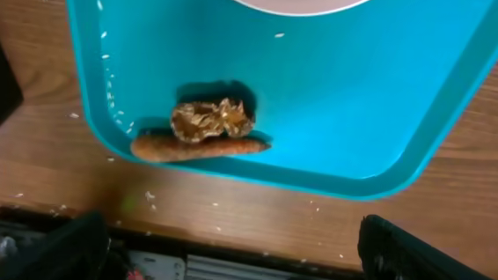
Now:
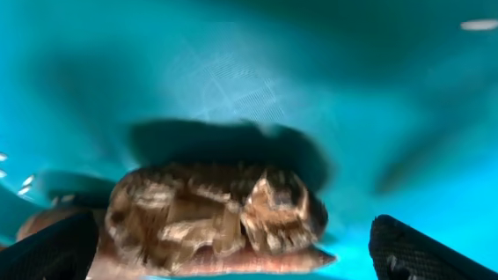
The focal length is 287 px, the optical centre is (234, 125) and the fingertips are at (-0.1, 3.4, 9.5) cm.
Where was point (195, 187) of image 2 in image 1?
[201, 103]
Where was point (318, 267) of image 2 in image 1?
[262, 150]
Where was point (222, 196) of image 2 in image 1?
[211, 105]
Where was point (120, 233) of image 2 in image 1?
[175, 125]
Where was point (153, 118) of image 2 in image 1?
[183, 83]
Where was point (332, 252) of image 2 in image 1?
[269, 143]
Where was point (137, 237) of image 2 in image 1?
[181, 127]
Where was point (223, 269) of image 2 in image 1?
[218, 149]
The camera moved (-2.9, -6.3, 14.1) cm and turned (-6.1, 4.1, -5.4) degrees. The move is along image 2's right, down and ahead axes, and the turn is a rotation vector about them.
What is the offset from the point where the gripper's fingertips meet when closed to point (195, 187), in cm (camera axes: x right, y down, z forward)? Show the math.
Same point in image 1: (201, 103)
Lens distortion: small
Corrected for the turn = (201, 103) rotated by (6.1, -4.1, 5.4) degrees = (183, 67)
Parallax in y = 67 − 187 = -120 px
Pixels from centre = 67 − 125 = -58 px
Depth = (focal length × move down − pixels from centre × move ahead) / parallax = (287 × (-6.3) − (-58) × 14.1) / (-120) = (-1808.1 − (-817.8)) / (-120) = -990.3 / (-120) = 8.3 cm
Right of the camera = (x − centre x) × depth / focal length = (195 − 234) × 8.3 / 287 = -1.1 cm
Down from the camera = (y − centre y) × depth / focal length = (187 − 125) × 8.3 / 287 = 1.8 cm
Offset = (right, down, depth) − fingertips = (-1.1, 1.8, 8.3) − (-0.1, 3.4, 9.5) = (-1.0, -1.6, -1.2) cm
Would the fingertips close on that exact spot? no
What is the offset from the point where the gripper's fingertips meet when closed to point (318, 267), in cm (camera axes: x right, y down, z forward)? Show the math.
Same point in image 1: (262, 150)
Lens distortion: small
Corrected for the turn = (262, 150) rotated by (6.1, -4.1, 5.4) degrees = (240, 121)
Parallax in y = 121 − 267 = -146 px
Pixels from centre = 121 − 125 = -4 px
Depth = (focal length × move down − pixels from centre × move ahead) / parallax = (287 × (-6.3) − (-4) × 14.1) / (-146) = (-1808.1 − (-56.4)) / (-146) = -1751.7 / (-146) = 12.0 cm
Right of the camera = (x − centre x) × depth / focal length = (318 − 234) × 12.0 / 287 = 3.5 cm
Down from the camera = (y − centre y) × depth / focal length = (267 − 125) × 12.0 / 287 = 5.9 cm
Offset = (right, down, depth) − fingertips = (3.5, 5.9, 12.0) − (-0.1, 3.4, 9.5) = (3.6, 2.5, 2.5) cm
Would the fingertips close on that exact spot? no
